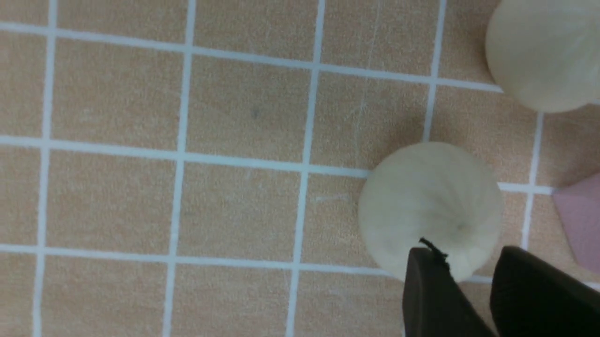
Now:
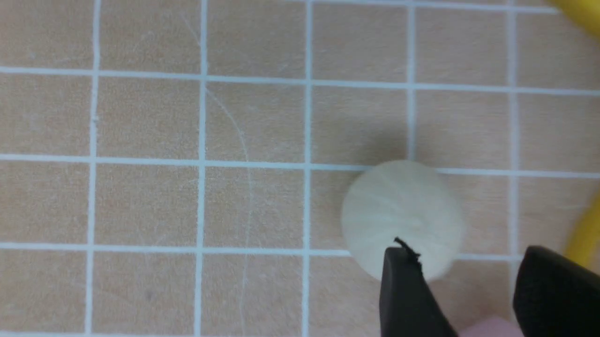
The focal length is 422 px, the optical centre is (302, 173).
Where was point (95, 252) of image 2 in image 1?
[195, 58]
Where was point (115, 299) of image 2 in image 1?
[216, 115]
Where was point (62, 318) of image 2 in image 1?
[152, 131]
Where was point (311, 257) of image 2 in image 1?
[440, 87]
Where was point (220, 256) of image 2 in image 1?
[339, 76]
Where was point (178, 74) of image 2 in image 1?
out of view
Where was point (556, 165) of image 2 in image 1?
out of view
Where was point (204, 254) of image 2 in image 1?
[321, 72]
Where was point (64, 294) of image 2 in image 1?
[157, 103]
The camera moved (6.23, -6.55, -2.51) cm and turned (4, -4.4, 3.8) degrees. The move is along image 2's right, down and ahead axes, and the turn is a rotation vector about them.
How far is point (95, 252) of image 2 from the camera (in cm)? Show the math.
Match in image 1: (195, 58)
Lens distortion: small
Corrected for the turn = (195, 58) rotated by (-4, 4.4, -3.8) degrees = (224, 97)
Shift in y = 97 - 252 = -155 px
Pixels from centre = 97 - 173 = -76 px
Depth = (focal length * move down - pixels from centre * move ahead) / shift = (422 * (-6.55) - (-76) * (-2.51)) / (-155) = (-2764.1 - 190.76) / (-155) = -2954.86 / (-155) = 19.1 cm
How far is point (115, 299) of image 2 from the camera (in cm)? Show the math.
Match in image 1: (216, 115)
Lens distortion: small
Corrected for the turn = (216, 115) rotated by (-4, 4.4, -3.8) degrees = (247, 150)
Shift in y = 150 - 299 = -149 px
Pixels from centre = 150 - 173 = -23 px
Depth = (focal length * move down - pixels from centre * move ahead) / shift = (422 * (-6.55) - (-23) * (-2.51)) / (-149) = (-2764.1 - 57.73) / (-149) = -2821.83 / (-149) = 18.9 cm
